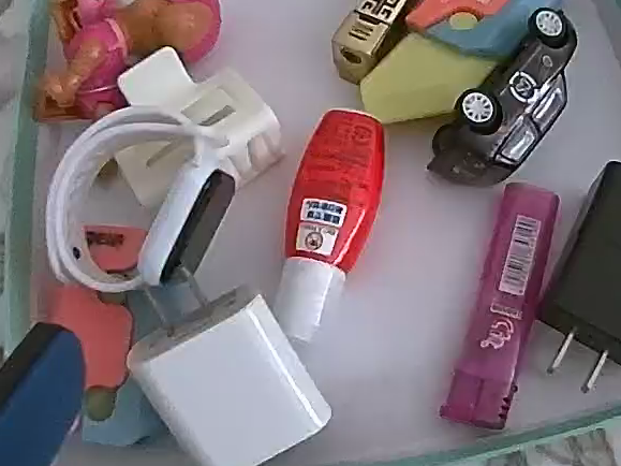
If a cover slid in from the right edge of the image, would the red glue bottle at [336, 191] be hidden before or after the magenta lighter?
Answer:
after
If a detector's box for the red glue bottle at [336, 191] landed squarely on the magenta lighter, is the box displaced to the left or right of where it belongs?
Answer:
right
